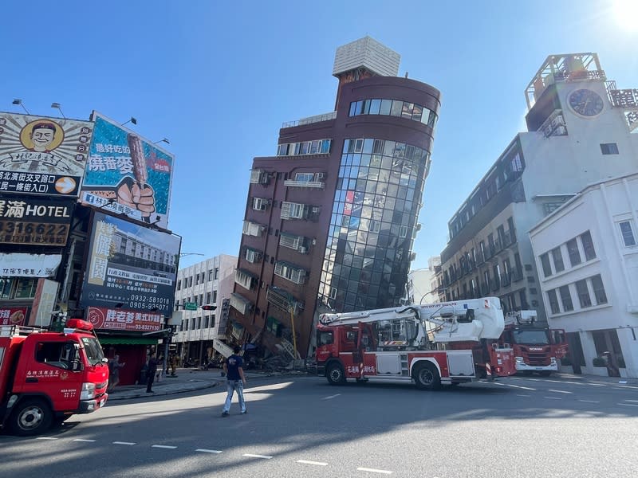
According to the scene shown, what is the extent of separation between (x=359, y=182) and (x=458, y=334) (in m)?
24.9

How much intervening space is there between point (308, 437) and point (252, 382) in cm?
1757

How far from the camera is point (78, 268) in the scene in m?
24.9

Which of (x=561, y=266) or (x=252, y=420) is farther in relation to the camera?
(x=561, y=266)

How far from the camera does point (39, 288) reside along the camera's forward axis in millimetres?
21688

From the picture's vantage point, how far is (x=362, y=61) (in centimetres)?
4844

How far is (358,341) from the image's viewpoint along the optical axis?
19.5m

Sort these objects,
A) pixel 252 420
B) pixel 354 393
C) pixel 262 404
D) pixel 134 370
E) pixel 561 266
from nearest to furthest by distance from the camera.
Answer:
pixel 252 420 < pixel 262 404 < pixel 354 393 < pixel 134 370 < pixel 561 266

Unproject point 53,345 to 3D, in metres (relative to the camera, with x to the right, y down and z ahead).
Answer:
(-6.87, 2.75, 9.90)

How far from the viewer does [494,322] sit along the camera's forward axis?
53.0ft

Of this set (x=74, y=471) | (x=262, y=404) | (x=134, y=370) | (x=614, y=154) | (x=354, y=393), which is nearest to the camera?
(x=74, y=471)

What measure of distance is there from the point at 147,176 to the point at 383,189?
72.4 ft

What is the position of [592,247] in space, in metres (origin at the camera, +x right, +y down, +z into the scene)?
(19.41, 0.59, 27.17)

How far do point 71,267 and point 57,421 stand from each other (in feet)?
55.0

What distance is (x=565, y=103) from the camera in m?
40.2

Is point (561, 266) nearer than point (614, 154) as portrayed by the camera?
Yes

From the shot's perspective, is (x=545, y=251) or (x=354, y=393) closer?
(x=354, y=393)

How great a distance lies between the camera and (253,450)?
6836mm

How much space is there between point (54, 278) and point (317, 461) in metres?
22.9

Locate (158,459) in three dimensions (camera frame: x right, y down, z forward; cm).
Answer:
(-272, 374, 650)

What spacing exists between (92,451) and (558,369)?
34.7 meters

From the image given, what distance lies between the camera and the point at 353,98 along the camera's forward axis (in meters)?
40.5

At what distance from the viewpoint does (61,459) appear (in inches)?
267
